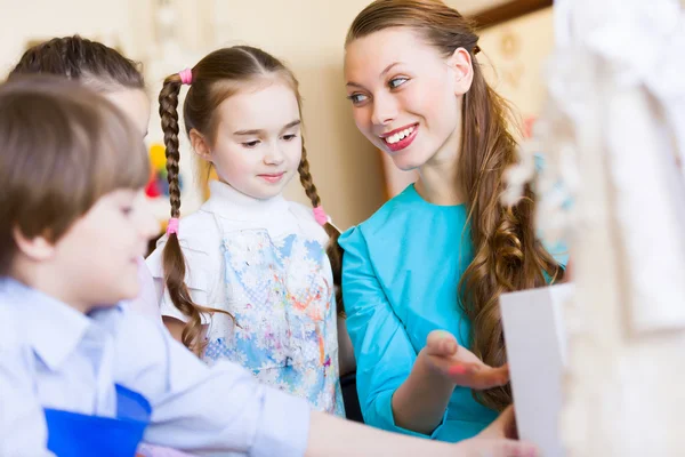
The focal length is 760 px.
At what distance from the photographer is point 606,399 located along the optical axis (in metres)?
0.59

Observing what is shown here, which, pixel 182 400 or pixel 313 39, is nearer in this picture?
pixel 182 400

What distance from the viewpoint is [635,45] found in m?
0.58

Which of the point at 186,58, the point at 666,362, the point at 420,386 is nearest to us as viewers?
the point at 666,362

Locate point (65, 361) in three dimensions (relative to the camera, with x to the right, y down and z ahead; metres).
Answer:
(-0.30, 0.15, 0.83)

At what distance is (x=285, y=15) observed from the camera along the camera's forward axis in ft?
10.2

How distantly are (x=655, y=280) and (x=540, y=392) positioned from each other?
10.8 inches

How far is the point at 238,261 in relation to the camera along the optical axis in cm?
149

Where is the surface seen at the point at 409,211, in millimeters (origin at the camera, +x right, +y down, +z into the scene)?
(130, -32, 1480)

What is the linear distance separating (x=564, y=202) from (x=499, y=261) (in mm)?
644

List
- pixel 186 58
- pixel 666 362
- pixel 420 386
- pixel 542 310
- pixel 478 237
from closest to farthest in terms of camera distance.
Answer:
pixel 666 362, pixel 542 310, pixel 420 386, pixel 478 237, pixel 186 58

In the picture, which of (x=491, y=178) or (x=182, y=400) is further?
(x=491, y=178)

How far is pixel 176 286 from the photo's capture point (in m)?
1.44

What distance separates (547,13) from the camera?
2.53m

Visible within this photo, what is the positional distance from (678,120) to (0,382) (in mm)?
661

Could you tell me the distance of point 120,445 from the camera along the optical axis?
0.83m

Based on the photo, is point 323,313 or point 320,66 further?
point 320,66

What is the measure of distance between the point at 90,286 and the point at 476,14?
7.55ft

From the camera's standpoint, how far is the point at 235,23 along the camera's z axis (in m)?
2.97

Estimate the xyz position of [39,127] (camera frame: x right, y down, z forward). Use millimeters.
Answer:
(-312, -104, 782)

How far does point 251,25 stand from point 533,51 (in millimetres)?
1113

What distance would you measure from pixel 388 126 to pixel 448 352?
58 centimetres

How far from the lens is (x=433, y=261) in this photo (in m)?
1.40
